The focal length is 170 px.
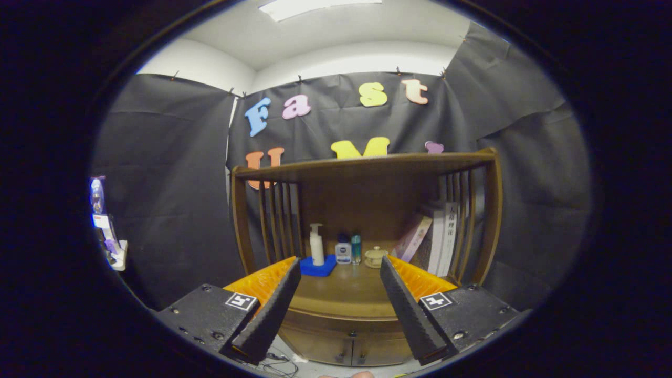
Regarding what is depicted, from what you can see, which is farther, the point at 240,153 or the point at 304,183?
the point at 240,153

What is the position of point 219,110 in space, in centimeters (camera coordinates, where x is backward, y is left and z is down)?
(-91.2, 95.2, -72.5)

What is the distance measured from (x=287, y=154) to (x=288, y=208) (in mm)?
578

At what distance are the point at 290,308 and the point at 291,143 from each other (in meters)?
1.012

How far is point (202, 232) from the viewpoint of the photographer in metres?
0.812

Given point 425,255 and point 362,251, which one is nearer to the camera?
point 425,255

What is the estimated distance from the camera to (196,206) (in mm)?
790

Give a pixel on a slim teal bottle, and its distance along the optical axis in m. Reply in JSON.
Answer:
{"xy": [356, 249], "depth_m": 0.590}

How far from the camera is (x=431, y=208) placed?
459 millimetres

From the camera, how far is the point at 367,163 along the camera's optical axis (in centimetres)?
28.1

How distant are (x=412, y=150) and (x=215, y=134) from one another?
1359mm

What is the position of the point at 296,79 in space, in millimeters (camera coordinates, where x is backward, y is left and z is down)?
(-1198, 408, -1190)

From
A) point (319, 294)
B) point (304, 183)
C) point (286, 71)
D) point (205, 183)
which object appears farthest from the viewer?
point (286, 71)

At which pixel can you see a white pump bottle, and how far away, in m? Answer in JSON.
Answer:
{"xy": [316, 245], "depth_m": 0.580}

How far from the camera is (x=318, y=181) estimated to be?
2.033ft

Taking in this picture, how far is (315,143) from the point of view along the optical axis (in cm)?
98.3

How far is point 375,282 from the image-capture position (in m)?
0.445

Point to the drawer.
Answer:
(344, 323)

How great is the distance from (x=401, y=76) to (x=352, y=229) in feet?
4.021

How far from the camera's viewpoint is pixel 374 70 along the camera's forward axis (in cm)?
102.4
